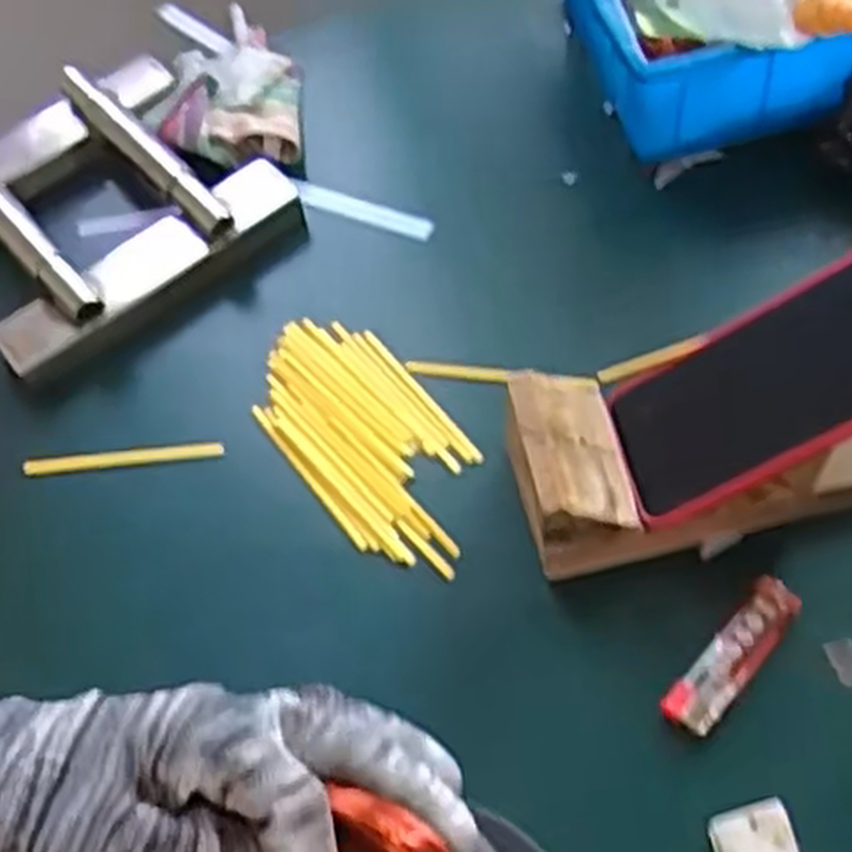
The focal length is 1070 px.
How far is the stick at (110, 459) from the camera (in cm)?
59.5
